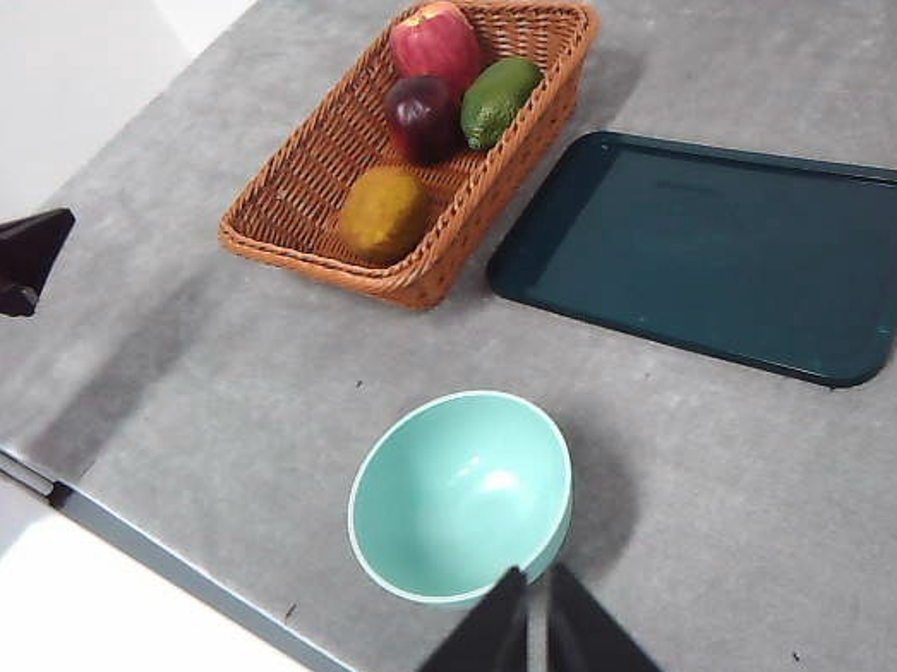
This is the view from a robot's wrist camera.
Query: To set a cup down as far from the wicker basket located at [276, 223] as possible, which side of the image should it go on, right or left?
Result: Right.
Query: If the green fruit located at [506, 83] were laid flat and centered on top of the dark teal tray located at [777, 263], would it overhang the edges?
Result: No.
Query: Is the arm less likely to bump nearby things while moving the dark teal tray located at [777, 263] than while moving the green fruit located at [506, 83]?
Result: No.
